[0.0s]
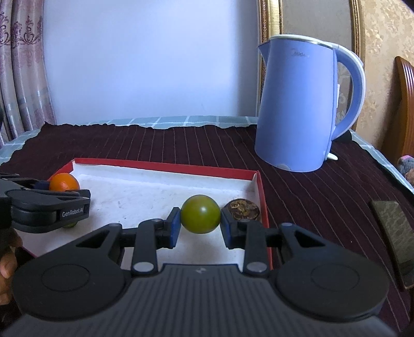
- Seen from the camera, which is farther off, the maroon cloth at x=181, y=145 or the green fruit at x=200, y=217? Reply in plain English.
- The maroon cloth is further away.
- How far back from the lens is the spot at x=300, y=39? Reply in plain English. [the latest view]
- Roughly 225 mm from the viewpoint.
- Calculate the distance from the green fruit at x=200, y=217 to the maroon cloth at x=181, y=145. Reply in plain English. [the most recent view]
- ~296 mm
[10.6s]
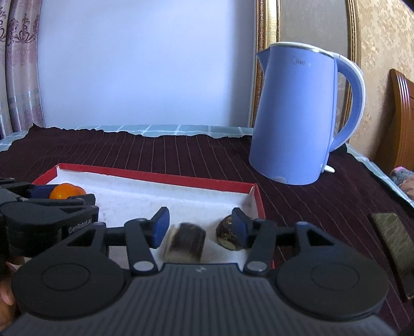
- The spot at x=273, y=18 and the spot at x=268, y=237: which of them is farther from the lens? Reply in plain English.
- I'd go with the spot at x=273, y=18.
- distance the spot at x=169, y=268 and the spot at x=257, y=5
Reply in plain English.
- Somewhere around 716 mm.
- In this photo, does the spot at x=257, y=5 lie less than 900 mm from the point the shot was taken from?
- yes
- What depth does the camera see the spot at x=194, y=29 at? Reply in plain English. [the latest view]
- Somewhere near 625 mm.
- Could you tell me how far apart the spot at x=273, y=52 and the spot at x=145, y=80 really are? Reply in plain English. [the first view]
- ~662 mm
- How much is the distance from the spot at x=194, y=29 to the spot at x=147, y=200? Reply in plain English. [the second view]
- About 688 mm, straight-line.
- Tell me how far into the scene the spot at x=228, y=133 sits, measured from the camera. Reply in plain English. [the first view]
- I'd estimate 455 mm.
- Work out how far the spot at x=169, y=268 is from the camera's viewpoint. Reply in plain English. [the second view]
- Around 56 mm.
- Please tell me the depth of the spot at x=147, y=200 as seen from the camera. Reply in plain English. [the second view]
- The camera is 252 mm from the spot at x=147, y=200.
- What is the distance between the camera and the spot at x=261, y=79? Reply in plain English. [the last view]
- I'd say 577 mm.
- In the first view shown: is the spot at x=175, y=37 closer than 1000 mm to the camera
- yes
